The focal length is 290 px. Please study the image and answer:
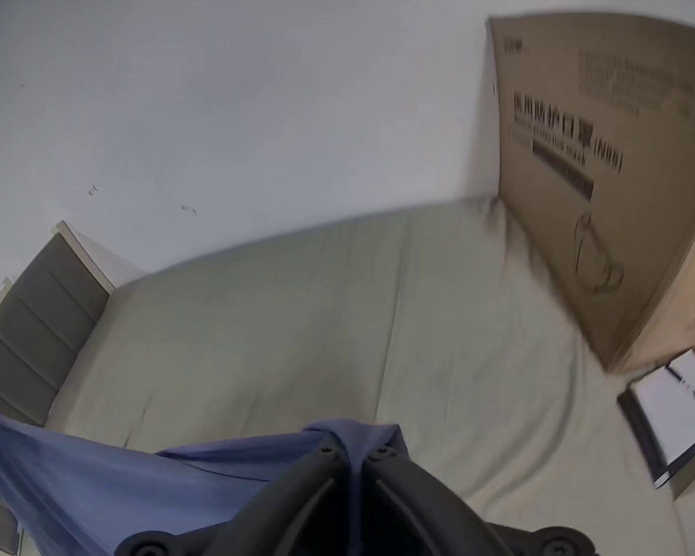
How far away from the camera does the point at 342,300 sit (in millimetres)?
592

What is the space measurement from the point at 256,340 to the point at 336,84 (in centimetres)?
61.8

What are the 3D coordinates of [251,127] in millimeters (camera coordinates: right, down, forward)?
(-249, -398, 683)

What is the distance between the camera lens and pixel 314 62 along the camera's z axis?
0.579m

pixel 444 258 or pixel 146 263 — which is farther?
pixel 146 263

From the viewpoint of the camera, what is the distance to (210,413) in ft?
1.502

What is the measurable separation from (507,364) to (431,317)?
0.526 feet

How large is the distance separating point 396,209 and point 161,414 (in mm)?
783

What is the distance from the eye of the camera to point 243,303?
66.7 cm

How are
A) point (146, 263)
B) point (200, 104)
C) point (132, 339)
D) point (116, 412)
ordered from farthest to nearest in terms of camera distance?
point (146, 263) > point (132, 339) > point (200, 104) > point (116, 412)

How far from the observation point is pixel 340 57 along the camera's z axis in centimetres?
57.1

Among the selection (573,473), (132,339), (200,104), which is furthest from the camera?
(132,339)

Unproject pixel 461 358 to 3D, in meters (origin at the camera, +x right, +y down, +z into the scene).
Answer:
(0.184, 0.125, 0.432)

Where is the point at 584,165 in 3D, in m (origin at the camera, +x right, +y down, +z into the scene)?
(0.379, -0.195, 0.351)

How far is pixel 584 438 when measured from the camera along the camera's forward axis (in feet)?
0.907

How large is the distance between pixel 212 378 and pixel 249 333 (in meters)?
0.123

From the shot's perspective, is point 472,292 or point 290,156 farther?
point 290,156

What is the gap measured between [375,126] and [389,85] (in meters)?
0.114

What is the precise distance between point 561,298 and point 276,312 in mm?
586

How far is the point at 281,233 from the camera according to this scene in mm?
886

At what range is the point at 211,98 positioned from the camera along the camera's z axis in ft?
2.029

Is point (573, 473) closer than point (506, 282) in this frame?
Yes

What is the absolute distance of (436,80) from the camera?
1.967 ft
